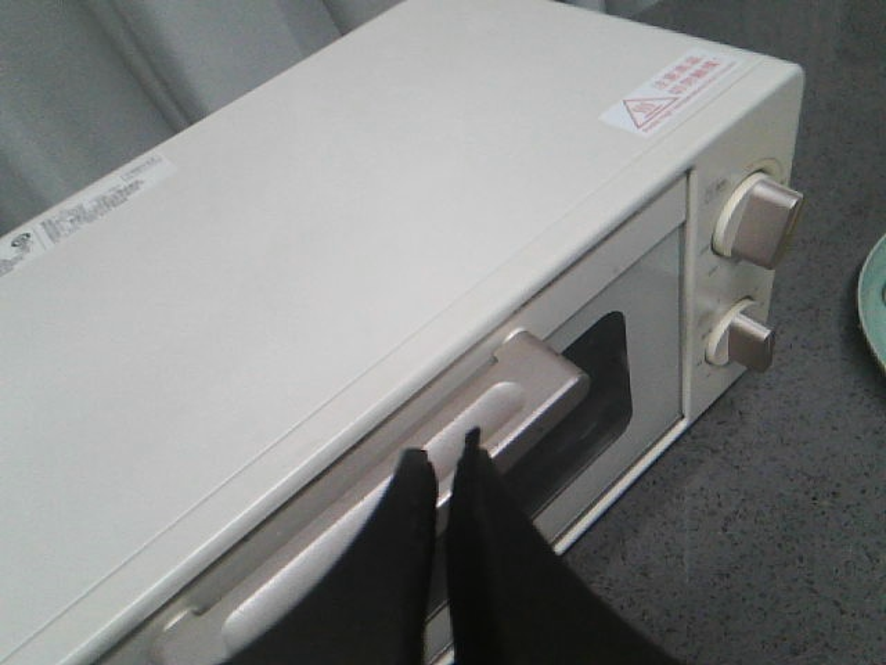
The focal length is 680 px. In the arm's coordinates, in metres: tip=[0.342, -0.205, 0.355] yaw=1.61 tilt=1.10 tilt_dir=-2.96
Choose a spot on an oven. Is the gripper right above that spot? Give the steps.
Oven: pixel (463, 225)
Going straight down, the gripper lands at: (482, 580)
Gap right in the image ≈ -0.003 m
Gap up in the image ≈ 0.115 m
Image right, in the arm's axes = (cos(yaw), sin(yaw)) = (cos(1.61), sin(1.61)) = (-0.039, 0.999)
Image up, in the arm's axes = (-sin(yaw), cos(yaw)) = (-0.999, -0.039)
Move = gap right * image right + gap up * image up = -0.003 * (-0.039, 0.999) + 0.115 * (-0.999, -0.039) = (-0.115, -0.007) m
Goal = tip + move = (0.342, -0.205) + (-0.115, -0.007) = (0.227, -0.212) m
Length of the move = sqrt((-0.115)^2 + (-0.007)^2) = 0.115 m
Lined up (within 0.02 m)? 0.115 >= 0.02, so no
